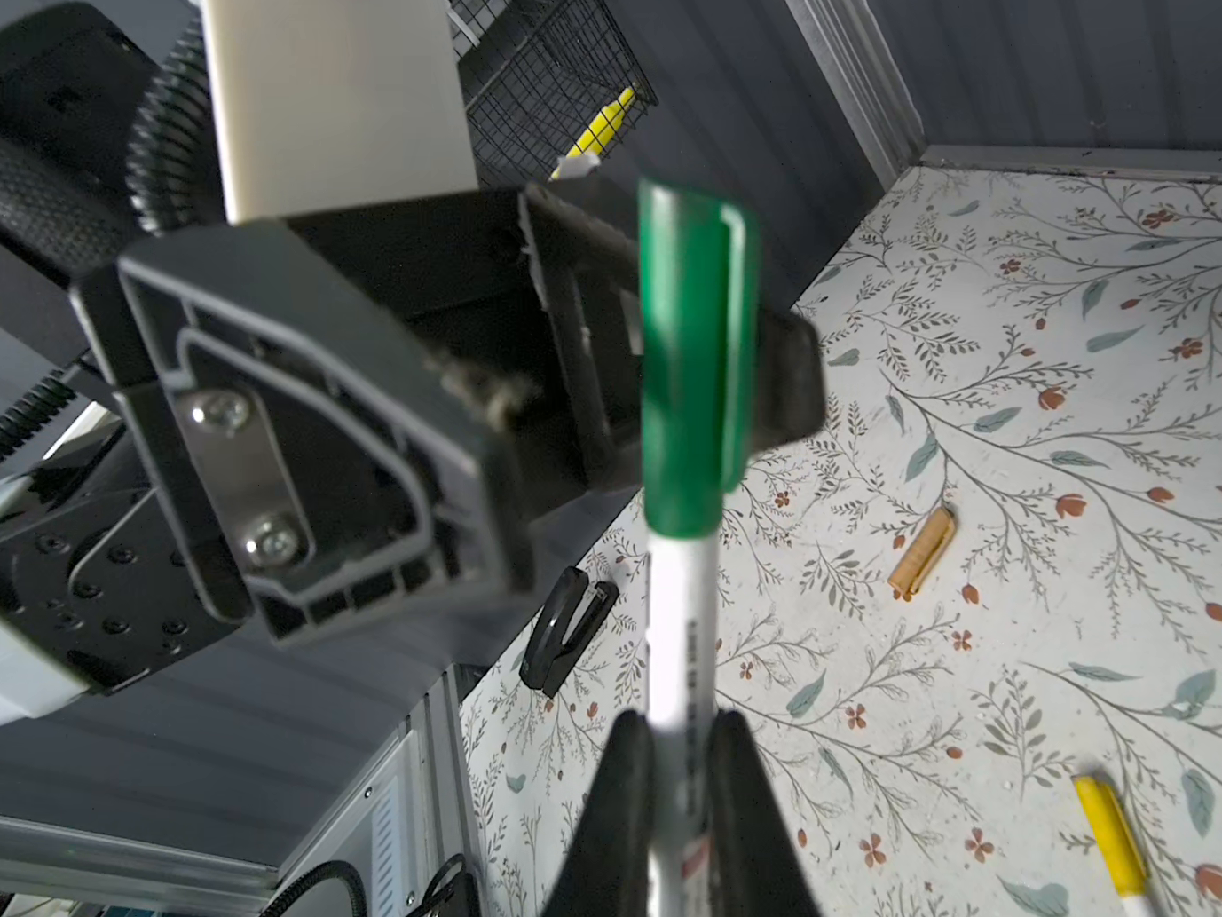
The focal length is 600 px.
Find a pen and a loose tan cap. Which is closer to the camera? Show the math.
Pen: at (674, 613), depth ≈ 7.6 cm
Loose tan cap: at (924, 555), depth ≈ 37.7 cm
Comparison: 7.6 < 37.7
Answer: pen
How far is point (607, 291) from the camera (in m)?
0.127
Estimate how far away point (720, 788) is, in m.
0.076
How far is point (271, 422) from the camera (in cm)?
9.0
